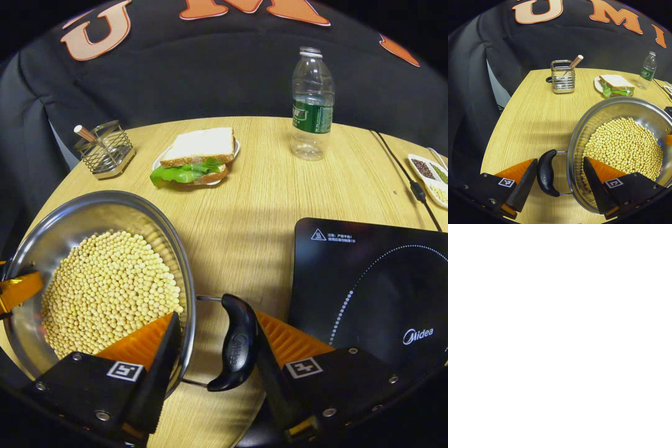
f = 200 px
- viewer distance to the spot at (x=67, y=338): 5.4 inches
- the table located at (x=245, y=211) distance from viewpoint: 10.1 inches
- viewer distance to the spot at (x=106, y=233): 8.6 inches
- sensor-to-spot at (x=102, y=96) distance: 17.6 inches
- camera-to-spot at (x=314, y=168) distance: 11.4 inches
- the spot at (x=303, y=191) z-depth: 10.4 inches
